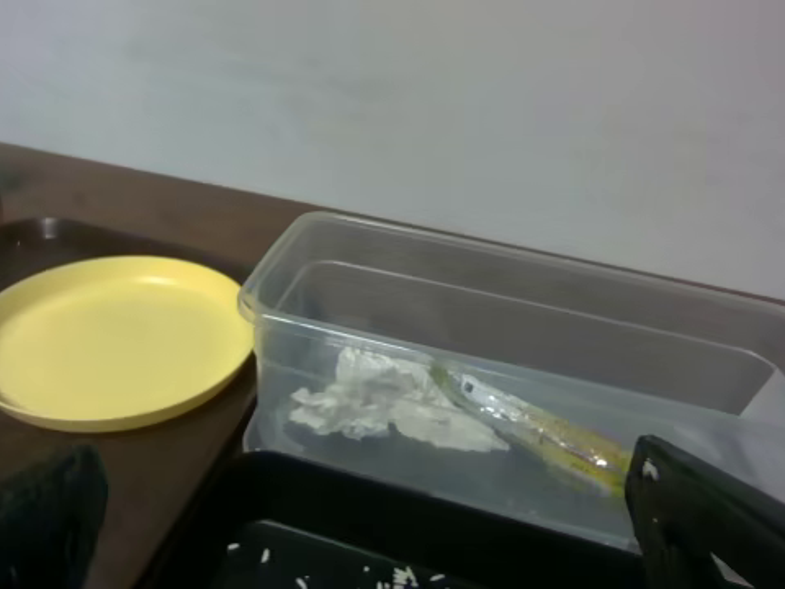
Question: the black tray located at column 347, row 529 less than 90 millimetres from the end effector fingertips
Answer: No.

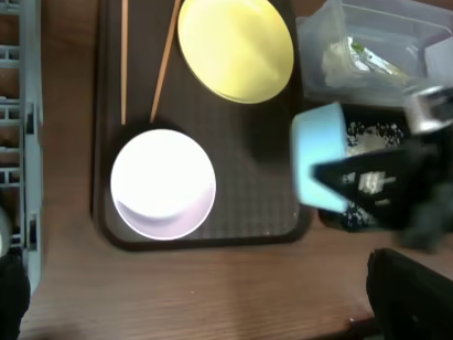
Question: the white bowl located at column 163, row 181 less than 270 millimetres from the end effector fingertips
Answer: No.

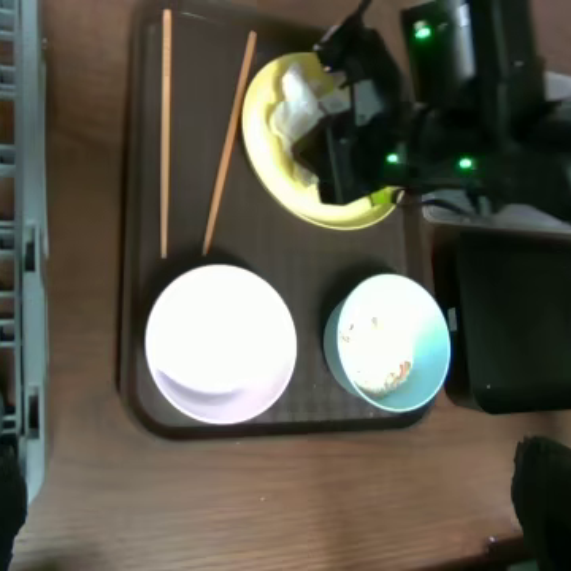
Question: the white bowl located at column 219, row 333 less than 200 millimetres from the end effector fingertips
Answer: No.

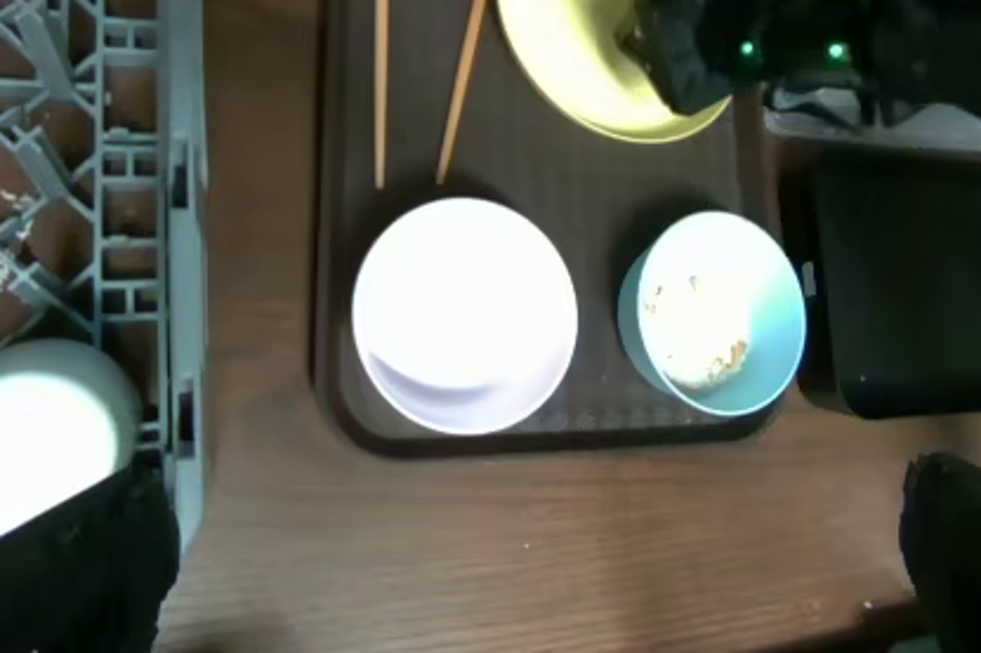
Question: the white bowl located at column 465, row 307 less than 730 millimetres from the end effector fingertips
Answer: Yes.

